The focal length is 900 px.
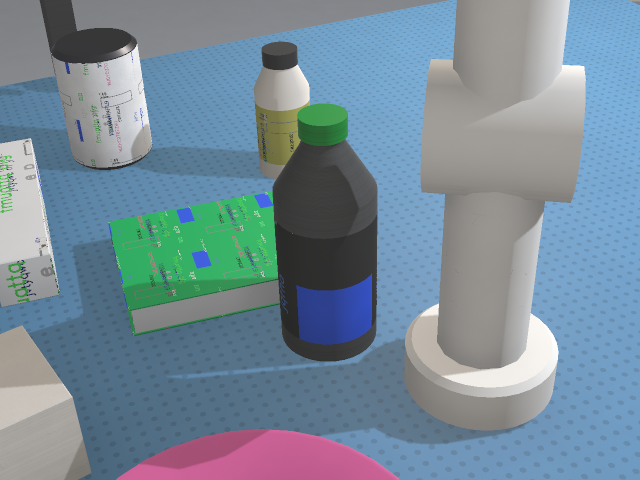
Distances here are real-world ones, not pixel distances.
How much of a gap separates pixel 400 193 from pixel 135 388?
300 millimetres

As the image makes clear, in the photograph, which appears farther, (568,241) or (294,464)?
(568,241)

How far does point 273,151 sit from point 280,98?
0.169ft

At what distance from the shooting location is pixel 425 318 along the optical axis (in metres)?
0.576

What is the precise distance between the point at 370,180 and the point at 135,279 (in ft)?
0.642

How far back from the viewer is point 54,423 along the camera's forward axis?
0.490m

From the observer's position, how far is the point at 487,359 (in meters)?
0.531

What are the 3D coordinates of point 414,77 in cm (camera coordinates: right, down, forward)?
(10.2, -17.5, 97.0)

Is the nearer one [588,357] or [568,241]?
[588,357]

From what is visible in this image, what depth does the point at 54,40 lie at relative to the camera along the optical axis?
1949 mm

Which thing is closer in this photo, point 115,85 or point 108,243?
point 108,243

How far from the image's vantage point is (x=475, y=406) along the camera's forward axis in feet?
1.728

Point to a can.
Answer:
[102,97]

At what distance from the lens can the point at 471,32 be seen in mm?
437

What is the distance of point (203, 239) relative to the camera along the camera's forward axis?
0.681 m

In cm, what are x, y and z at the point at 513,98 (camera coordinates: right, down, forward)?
(9.5, -6.9, 44.1)

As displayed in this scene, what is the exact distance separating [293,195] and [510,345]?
6.13 inches

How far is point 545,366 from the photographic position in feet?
1.759
